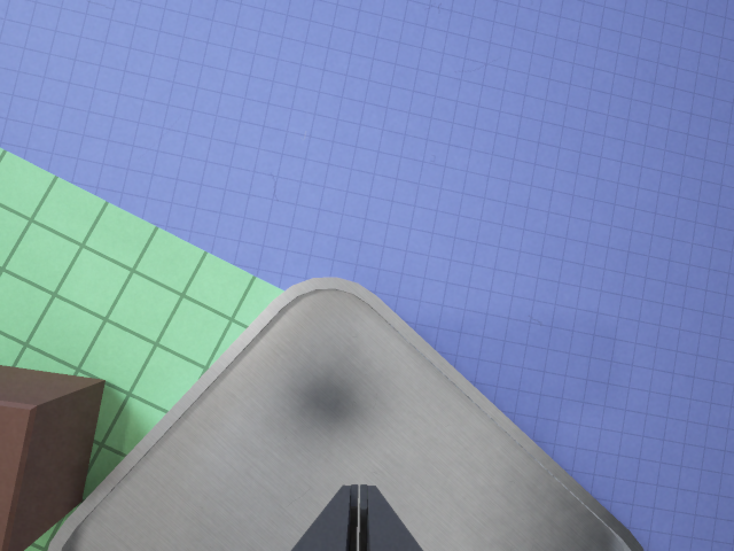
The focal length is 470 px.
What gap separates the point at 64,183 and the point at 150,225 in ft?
0.137

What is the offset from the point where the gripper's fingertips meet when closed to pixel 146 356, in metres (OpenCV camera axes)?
(-0.096, -0.041, 0.055)

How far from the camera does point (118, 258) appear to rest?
0.211 metres

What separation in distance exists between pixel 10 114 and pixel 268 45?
0.119m

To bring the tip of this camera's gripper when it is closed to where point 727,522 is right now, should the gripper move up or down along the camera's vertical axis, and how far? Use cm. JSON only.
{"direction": "down", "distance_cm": 4.6}

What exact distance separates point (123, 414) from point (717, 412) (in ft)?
0.933

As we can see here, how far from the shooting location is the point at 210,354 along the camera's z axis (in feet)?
0.699

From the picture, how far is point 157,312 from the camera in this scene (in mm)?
212

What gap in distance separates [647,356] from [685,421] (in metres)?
0.038

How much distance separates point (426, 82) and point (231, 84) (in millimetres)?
93

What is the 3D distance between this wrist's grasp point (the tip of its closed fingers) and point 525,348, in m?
0.115

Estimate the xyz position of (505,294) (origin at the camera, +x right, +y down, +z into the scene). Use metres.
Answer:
(0.067, 0.009, 0.228)

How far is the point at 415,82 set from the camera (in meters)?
0.229

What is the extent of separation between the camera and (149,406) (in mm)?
209

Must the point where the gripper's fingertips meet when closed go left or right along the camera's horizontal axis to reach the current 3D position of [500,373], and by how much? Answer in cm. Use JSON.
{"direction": "right", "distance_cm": 6.7}

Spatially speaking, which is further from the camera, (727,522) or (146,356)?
(727,522)

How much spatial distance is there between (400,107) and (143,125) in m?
0.120

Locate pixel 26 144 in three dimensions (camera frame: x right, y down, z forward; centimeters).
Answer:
(-15.2, -5.9, 21.0)

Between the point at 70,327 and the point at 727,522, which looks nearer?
the point at 70,327

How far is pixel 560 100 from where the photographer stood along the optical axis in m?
0.236

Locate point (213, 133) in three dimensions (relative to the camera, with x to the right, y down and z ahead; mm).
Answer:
(-71, -66, 218)

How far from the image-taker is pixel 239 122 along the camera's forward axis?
0.220 meters

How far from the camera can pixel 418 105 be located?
22.9cm

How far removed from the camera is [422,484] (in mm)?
216
